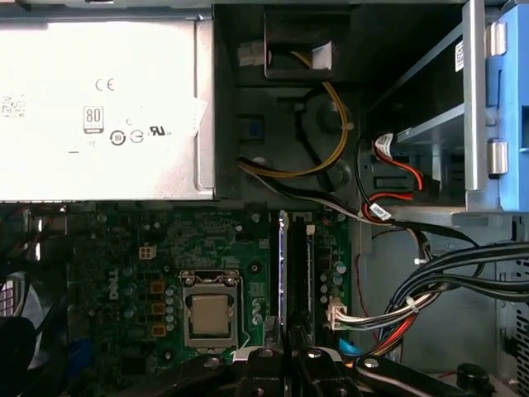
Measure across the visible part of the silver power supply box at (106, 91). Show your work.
Actual span ≈ 7.5 cm
Endpoints: (106, 21), (108, 199)
Span in pixels = √((108 − 106)² + (199 − 21)²) = 178 px
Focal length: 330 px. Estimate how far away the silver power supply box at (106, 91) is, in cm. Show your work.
Depth = focal length × actual span ÷ span in pixels = 330 × 7.5 ÷ 178 = 13.9 cm
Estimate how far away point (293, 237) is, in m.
0.27
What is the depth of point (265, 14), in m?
0.14
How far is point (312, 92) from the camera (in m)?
0.29
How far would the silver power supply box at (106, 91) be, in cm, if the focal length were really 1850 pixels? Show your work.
Depth = focal length × actual span ÷ span in pixels = 1850 × 7.5 ÷ 178 = 77.9 cm
